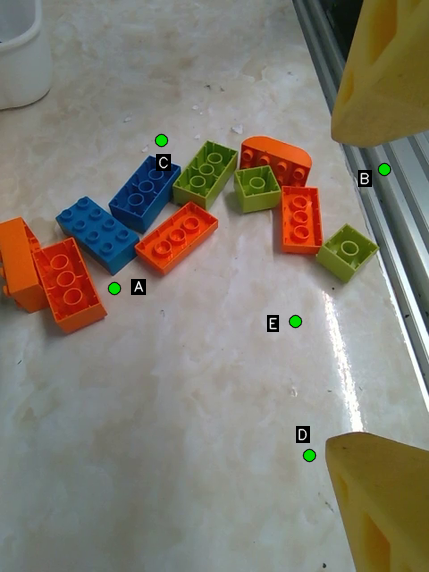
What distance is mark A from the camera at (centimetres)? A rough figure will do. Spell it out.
Twenty-seven centimetres

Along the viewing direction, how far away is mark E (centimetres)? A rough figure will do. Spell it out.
Twenty-six centimetres

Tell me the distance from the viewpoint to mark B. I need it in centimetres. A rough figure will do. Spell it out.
Thirty-four centimetres

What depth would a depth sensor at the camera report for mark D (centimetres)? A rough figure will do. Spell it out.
Twenty-two centimetres

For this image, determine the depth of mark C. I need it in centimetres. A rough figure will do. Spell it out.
Thirty-five centimetres

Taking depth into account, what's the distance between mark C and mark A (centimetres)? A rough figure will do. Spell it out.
Seventeen centimetres

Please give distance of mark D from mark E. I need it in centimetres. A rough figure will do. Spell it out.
Nine centimetres

